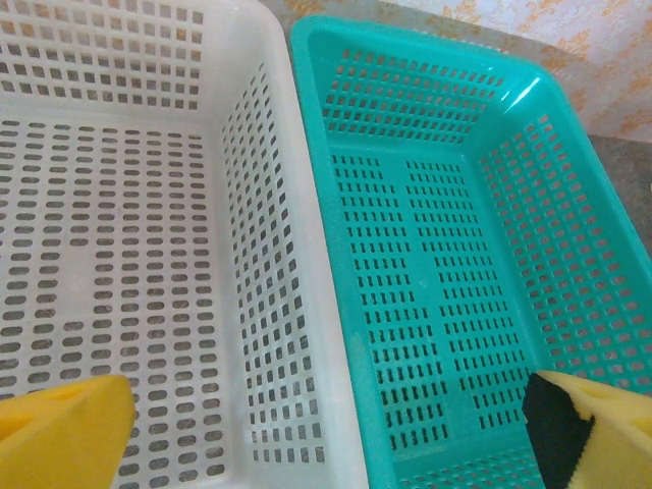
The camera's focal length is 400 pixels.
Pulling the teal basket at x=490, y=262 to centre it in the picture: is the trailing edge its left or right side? Right.
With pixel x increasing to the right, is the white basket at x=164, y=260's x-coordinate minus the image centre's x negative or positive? Negative.
